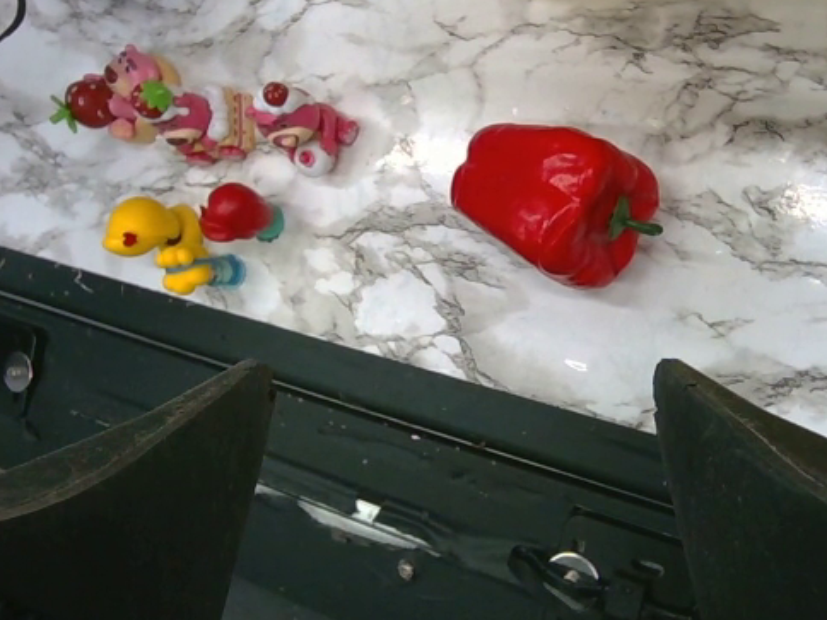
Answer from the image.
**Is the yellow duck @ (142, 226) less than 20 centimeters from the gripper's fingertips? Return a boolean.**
False

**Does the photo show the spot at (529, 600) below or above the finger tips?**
Below

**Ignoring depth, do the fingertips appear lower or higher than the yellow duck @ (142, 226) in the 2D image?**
Lower

